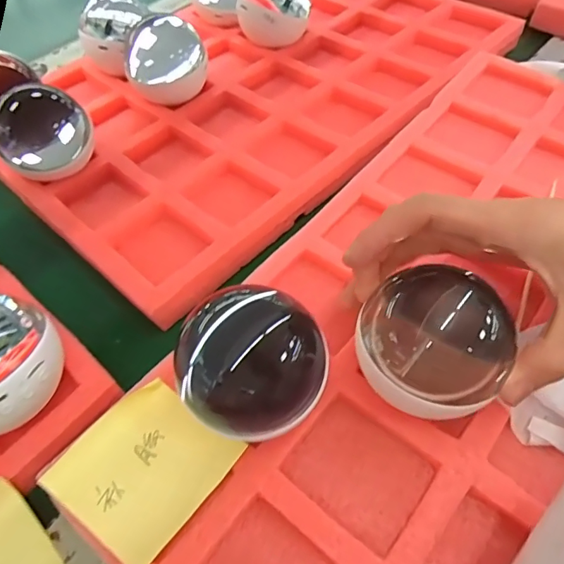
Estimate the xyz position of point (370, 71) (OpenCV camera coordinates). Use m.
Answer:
(0.089, -0.211, 0.467)

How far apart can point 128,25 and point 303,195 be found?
0.24 metres

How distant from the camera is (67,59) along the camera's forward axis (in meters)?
0.53

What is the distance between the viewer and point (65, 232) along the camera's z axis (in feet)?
1.17

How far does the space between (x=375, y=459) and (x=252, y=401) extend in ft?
0.26

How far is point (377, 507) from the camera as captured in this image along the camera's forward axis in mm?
230

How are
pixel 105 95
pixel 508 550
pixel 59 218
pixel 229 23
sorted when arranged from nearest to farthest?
pixel 508 550, pixel 59 218, pixel 105 95, pixel 229 23

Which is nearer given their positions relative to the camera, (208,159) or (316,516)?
(316,516)

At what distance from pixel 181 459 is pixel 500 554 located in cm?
16.1

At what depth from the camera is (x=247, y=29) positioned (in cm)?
49.5

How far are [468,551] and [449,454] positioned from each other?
0.143 ft

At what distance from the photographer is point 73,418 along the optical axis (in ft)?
0.86

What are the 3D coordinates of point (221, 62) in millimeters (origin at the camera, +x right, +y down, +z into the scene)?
(-64, -234, 496)

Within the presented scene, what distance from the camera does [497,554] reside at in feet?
0.71

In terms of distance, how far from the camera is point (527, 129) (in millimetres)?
380

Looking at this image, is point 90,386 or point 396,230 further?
point 90,386

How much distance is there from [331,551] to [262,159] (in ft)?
0.95

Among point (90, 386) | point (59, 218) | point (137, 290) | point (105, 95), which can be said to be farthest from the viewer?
point (105, 95)

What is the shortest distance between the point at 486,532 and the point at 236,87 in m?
0.41

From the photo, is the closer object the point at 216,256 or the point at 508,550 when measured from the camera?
the point at 508,550

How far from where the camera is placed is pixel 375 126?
40.3 centimetres

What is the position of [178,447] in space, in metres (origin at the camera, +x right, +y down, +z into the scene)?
(-0.055, 0.088, 0.244)

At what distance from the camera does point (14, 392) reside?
0.763 feet
